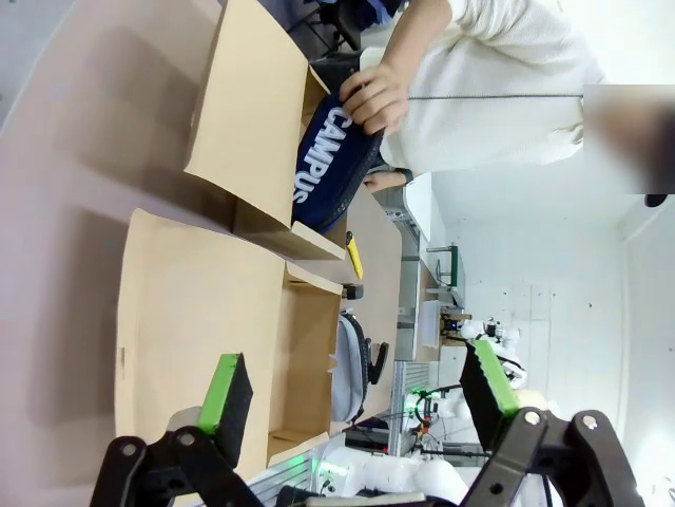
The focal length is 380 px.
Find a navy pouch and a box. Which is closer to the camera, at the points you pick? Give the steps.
Navy pouch: at (335, 152), depth ≈ 47.6 cm
Box: at (205, 295), depth ≈ 32.6 cm
Compare the depths: 32.6 < 47.6
Answer: box
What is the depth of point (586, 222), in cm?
313.4
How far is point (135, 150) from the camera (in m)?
0.327
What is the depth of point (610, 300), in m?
2.827
